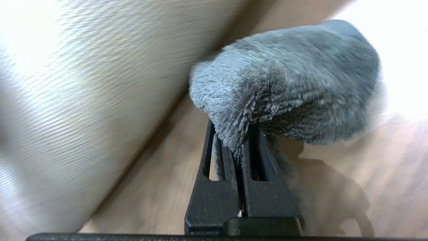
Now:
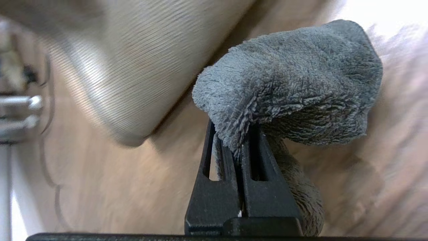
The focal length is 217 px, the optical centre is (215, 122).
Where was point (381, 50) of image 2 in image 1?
hidden
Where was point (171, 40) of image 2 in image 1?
[79, 175]
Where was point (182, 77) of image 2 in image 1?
[101, 192]
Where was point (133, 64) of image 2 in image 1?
[46, 191]
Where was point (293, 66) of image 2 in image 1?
moved
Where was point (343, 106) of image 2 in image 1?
moved
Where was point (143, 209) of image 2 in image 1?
out of view
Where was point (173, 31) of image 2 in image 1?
[79, 170]
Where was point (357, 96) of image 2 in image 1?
moved
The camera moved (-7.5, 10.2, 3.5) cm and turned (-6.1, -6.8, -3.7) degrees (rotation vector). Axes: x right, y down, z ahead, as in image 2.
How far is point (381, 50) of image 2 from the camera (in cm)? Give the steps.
Match in image 1: hidden, so can't triangulate
Depth by eye ≈ 19.1 cm
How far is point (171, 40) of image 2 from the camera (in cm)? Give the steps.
Match in image 1: (79, 175)
Lens distortion: small
Corrected for the turn = (79, 175) rotated by (6.1, 6.8, 3.7) degrees = (112, 141)
Disparity in y = 141 - 40 = 101 px
Pixels from centre = 141 - 122 = 19 px
Depth = (focal length · move down - pixels from centre · move ahead) / disparity = (217 · 10.2 - 19 · 3.5) / 101 = (2213.4 - 66.5) / 101 = 2146.9 / 101 = 21.3 cm
